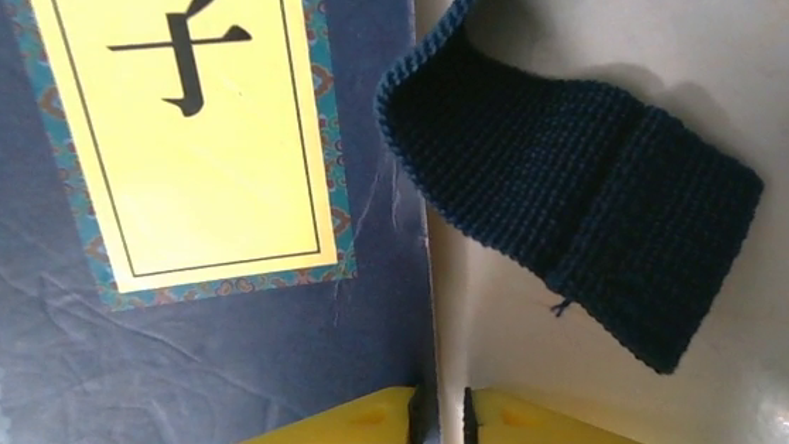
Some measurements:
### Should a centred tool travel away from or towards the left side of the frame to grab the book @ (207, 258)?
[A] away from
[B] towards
B

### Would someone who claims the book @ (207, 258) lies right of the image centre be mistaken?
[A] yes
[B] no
A

